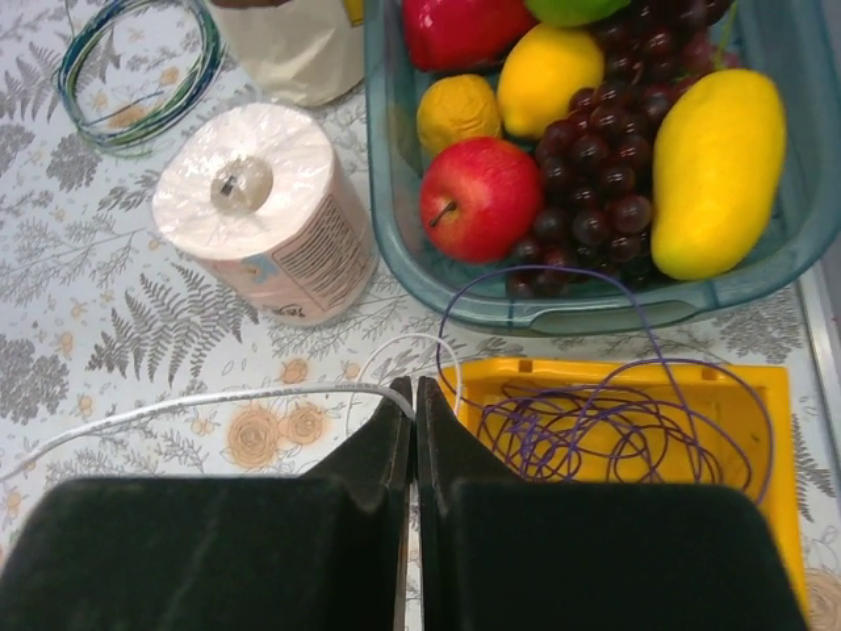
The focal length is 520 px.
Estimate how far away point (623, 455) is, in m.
0.32
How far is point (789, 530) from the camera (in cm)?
23.2
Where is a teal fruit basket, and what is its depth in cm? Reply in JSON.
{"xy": [781, 38], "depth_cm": 28.3}
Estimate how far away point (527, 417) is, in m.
0.33
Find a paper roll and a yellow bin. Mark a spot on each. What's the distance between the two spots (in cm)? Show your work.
Paper roll: pixel (255, 197), depth ≈ 29.3 cm
Yellow bin: pixel (714, 395), depth ≈ 26.1 cm
Gap across the image ≈ 26.6 cm
Depth gap = 29.3 - 26.1 = 3.2 cm
Straight-line distance = sqrt(gap across the image^2 + depth gap^2) = sqrt(26.6^2 + 3.2^2) = 26.8 cm
